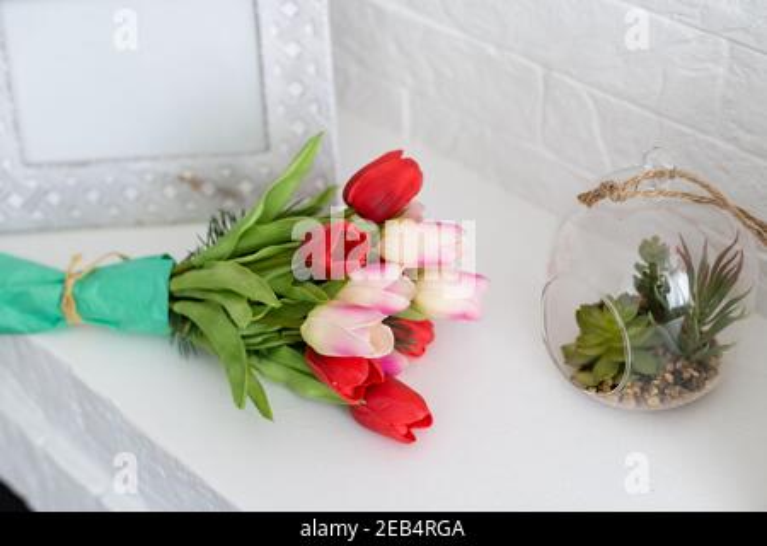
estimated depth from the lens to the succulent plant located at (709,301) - 43.6 in
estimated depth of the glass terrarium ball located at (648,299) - 43.5 in
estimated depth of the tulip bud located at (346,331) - 43.2 in
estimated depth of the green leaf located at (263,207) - 45.8 in
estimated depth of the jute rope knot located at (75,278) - 47.2 in
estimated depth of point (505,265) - 49.1 in
